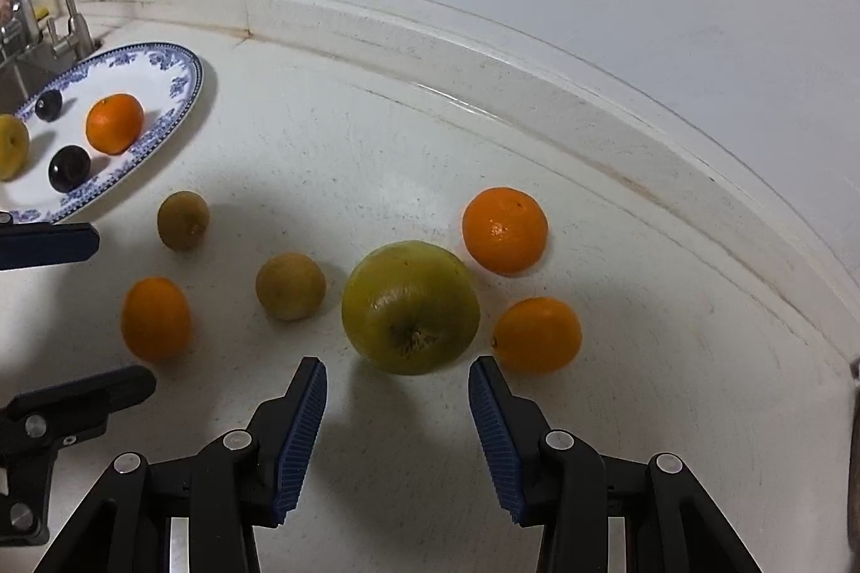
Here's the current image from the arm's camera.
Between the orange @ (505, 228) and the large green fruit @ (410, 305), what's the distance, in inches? It's about 2.5 in.
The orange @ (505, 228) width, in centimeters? Around 3.9 cm, I'd say.
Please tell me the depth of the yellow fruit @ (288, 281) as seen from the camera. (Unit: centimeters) Maybe 14.2 cm.
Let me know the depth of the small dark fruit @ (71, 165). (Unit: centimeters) It's 16.2 cm away.
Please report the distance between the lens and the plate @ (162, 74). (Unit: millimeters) It's about 235 mm away.
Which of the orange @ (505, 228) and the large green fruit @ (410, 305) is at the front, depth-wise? The nearer one is the large green fruit.
